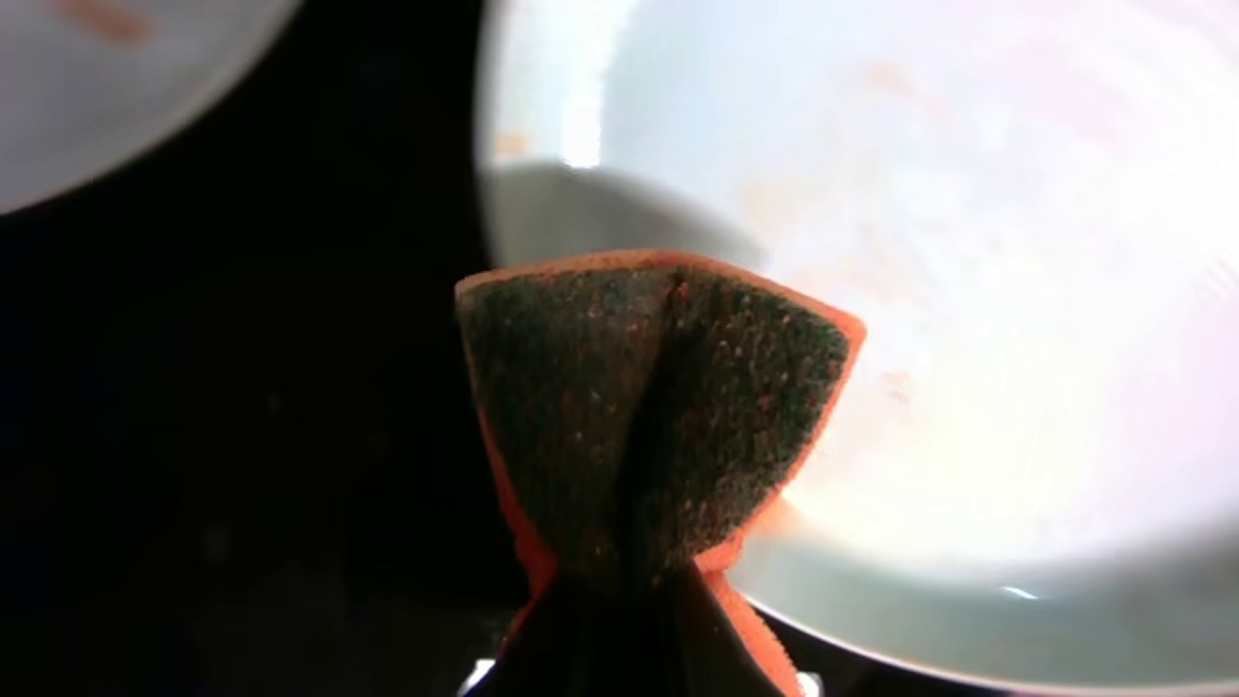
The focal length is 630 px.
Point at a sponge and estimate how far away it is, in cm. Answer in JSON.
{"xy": [661, 366], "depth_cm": 8.4}
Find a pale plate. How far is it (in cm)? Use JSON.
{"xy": [119, 66], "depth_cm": 12.0}
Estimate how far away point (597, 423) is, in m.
0.083
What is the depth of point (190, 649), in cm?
12.3
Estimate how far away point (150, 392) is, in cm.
12.2
